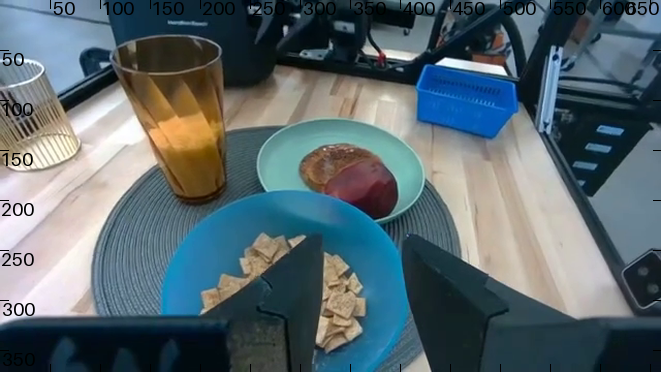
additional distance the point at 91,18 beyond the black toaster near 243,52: 2657 mm
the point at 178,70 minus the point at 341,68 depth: -337 mm
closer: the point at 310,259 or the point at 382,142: The point at 310,259
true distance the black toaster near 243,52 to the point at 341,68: 214 mm
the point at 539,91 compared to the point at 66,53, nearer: The point at 539,91
